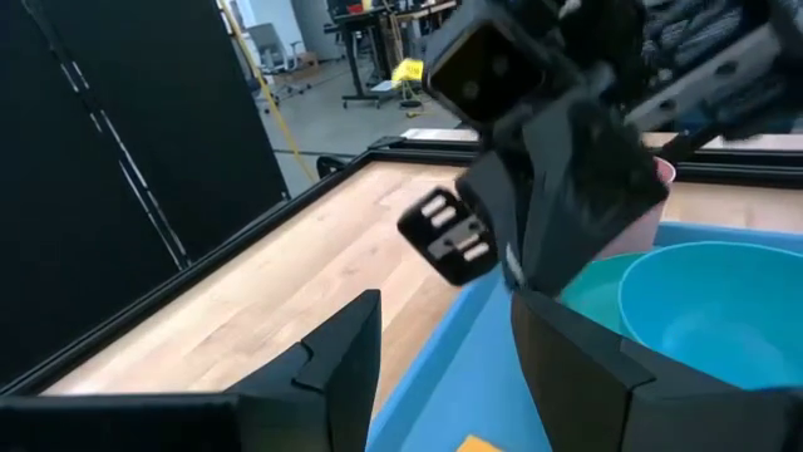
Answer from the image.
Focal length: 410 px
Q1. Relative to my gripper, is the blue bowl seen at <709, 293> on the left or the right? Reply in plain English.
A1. The side of the gripper that the blue bowl seen at <709, 293> is on is the right.

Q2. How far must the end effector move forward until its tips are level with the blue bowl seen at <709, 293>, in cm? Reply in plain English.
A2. The remaining forward travel before the fingers are even with the blue bowl seen at <709, 293> is 17.5 centimetres.

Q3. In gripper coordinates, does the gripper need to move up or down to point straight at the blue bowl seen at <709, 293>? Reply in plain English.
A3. In the end effector's frame, the vertical direction toward the blue bowl seen at <709, 293> is down.

